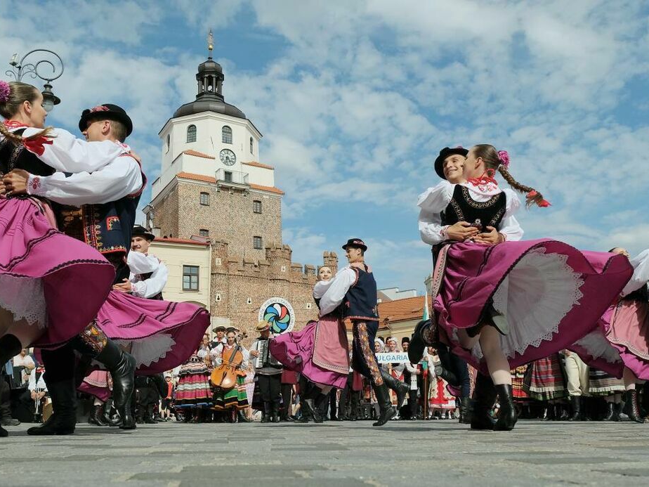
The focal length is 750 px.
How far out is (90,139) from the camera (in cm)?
480

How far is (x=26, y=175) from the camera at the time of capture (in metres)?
4.21

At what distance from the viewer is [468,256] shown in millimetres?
4597

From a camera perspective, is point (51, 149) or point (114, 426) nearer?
point (51, 149)

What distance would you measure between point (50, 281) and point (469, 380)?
500cm

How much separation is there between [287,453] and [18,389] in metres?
9.58

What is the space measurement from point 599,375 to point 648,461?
7.37 m

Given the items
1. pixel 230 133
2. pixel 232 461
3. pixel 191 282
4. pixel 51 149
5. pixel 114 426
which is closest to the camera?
pixel 232 461

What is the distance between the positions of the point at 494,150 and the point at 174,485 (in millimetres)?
3987

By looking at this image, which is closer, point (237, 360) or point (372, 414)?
point (237, 360)

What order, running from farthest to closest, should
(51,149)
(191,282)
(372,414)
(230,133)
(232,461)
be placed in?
(230,133) → (191,282) → (372,414) → (51,149) → (232,461)

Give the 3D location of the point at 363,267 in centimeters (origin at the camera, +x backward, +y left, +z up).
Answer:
(-766, -40, -24)

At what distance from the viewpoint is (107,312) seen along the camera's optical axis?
4.92 metres

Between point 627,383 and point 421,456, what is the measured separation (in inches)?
206

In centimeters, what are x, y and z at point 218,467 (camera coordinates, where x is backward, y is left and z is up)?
(-190, 27, -57)

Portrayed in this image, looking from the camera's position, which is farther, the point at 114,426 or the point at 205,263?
the point at 205,263

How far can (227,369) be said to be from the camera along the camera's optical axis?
12398mm

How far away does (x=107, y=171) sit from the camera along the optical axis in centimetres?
426

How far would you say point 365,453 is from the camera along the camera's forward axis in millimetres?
2407

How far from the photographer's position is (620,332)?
6.70 m

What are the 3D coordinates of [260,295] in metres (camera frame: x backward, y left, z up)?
(-48.79, 4.14, -3.39)

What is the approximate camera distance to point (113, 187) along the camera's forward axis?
14.1ft

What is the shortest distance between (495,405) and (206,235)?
50.4 m
